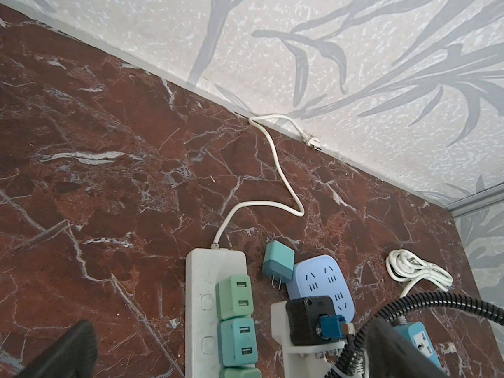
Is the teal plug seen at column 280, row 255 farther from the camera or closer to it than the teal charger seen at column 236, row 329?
farther
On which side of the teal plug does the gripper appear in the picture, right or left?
left
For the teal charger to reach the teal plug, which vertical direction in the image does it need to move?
up
